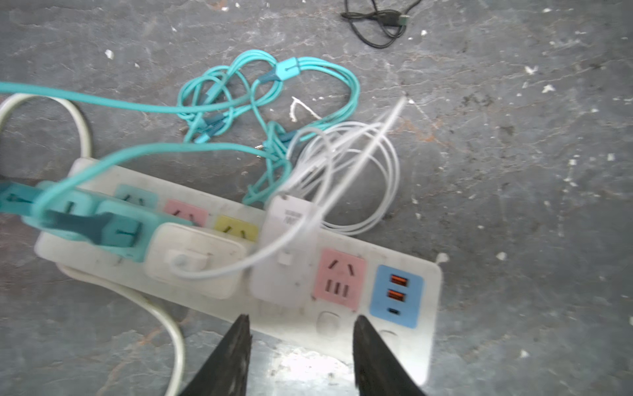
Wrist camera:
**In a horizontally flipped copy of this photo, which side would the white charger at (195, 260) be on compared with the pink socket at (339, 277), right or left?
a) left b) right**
b

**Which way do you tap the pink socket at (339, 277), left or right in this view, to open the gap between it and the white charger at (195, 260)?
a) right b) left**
a

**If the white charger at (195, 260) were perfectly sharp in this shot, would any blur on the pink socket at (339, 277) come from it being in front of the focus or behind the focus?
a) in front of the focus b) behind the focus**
b

